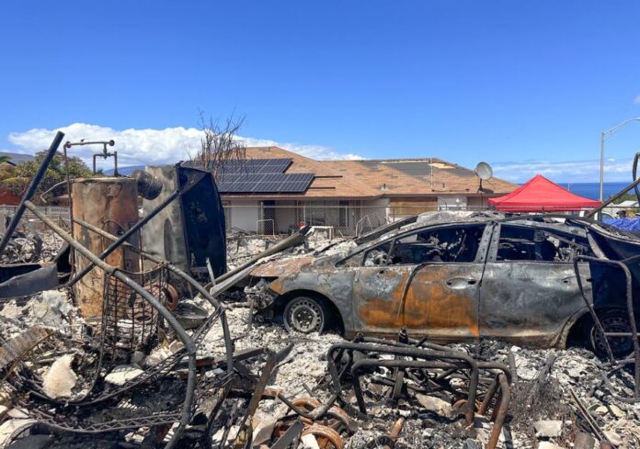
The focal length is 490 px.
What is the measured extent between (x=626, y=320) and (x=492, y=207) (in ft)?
50.3

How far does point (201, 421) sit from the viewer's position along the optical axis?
12.3 ft

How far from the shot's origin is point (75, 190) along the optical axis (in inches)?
282

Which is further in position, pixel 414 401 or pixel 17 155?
pixel 17 155

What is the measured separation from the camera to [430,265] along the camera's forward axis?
19.3ft

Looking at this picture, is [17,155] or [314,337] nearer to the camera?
[314,337]

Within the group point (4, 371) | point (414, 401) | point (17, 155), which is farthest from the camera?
point (17, 155)

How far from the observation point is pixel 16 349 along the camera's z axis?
363 cm

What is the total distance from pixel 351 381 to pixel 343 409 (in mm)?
347

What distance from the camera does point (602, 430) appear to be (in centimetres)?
396

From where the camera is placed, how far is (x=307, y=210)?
23156 mm

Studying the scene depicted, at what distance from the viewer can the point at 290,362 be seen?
553cm

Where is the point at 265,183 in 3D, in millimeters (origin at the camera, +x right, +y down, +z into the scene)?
(-2707, -2047, 24094)

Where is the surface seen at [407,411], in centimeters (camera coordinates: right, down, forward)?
(76, 162, 422)

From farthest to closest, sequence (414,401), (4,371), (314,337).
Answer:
(314,337) > (414,401) > (4,371)

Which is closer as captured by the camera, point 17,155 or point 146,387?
point 146,387

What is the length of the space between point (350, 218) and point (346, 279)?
17.1 m

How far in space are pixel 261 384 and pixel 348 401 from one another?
3.31 ft

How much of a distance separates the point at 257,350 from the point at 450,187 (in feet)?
74.3

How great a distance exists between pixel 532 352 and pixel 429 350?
87.7 inches

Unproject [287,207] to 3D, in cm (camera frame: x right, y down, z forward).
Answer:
(-137, -73, 2041)

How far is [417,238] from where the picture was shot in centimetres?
694

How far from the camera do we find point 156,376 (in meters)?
3.81
